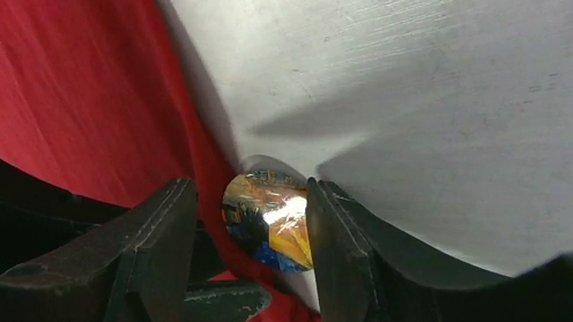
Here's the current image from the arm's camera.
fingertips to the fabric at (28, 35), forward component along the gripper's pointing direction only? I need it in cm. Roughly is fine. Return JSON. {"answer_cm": 10}
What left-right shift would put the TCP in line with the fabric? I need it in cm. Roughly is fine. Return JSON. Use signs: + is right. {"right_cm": -11}
